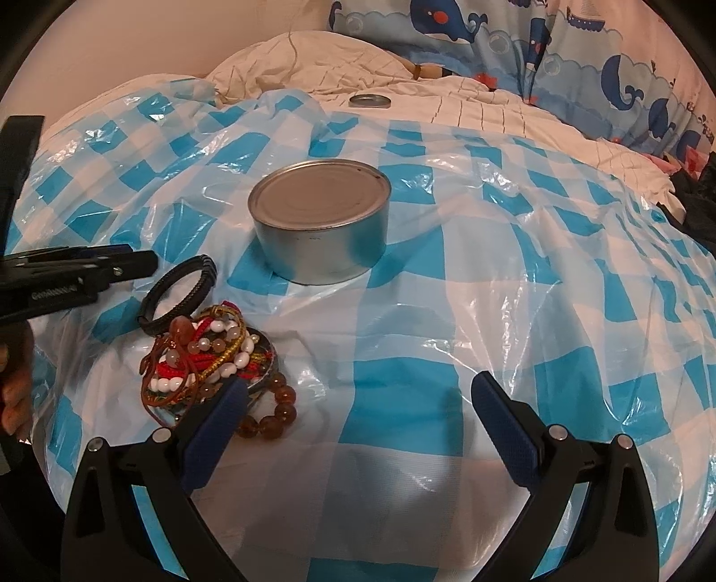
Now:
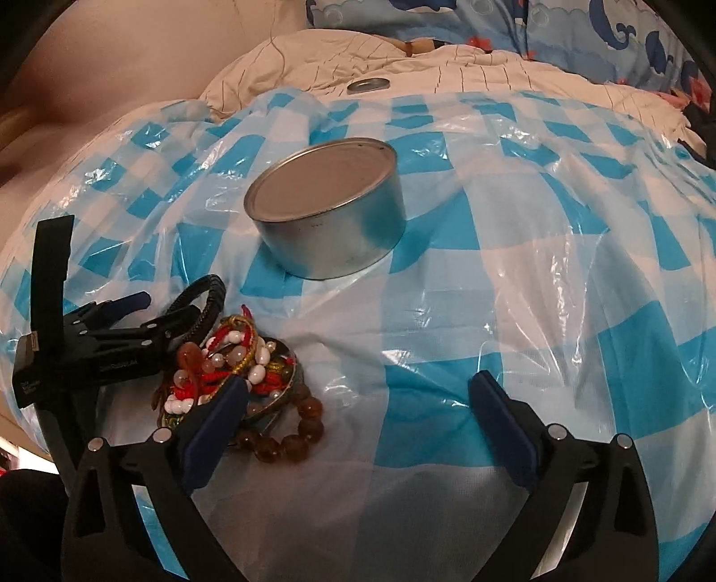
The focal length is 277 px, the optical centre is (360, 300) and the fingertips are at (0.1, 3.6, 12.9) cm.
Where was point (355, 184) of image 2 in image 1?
[351, 207]
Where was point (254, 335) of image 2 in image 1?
[241, 327]
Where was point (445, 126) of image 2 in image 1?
[435, 161]
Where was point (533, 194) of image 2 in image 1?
[500, 242]
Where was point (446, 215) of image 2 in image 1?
[422, 246]
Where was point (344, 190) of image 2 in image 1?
[340, 211]
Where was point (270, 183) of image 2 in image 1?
[273, 188]
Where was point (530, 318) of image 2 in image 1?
[480, 343]
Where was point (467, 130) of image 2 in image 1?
[455, 169]
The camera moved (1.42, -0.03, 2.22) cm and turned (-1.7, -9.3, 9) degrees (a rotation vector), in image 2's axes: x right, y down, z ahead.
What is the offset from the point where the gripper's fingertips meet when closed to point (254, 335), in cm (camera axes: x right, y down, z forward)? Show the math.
Match in image 1: (241, 327)
Lens distortion: small
With the camera's turn undone = (241, 327) rotated by (1.7, 9.3, -9) degrees = (296, 331)
Parallax in x = 296 - 254 = 42 px
Pixels from centre = 296 - 360 = -64 px
Depth = (focal length × move right - pixels from centre × move ahead) / parallax = (277 × 1.42 - (-64) × 2.22) / 42 = (393.34 - (-142.08)) / 42 = 535.42 / 42 = 12.7 cm
Right of the camera ≈ -5.1 cm
Down from the camera ≈ 1.7 cm
Offset = (right, down, depth) - fingertips = (-5.1, 1.7, 12.7) - (0.1, 3.6, 12.9) = (-5.2, -1.9, -0.2) cm
Between the fingers? no
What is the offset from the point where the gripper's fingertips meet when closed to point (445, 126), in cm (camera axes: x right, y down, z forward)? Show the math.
Match in image 1: (435, 161)
Lens distortion: too large to triangulate
Depth by eye ≈ 24.3 cm
Right of the camera ≈ 9.1 cm
Down from the camera ≈ -18.7 cm
Offset = (right, down, depth) - fingertips = (9.1, -18.7, 24.3) - (0.1, 3.6, 12.9) = (9.0, -22.3, 11.4) cm
Between the fingers? no
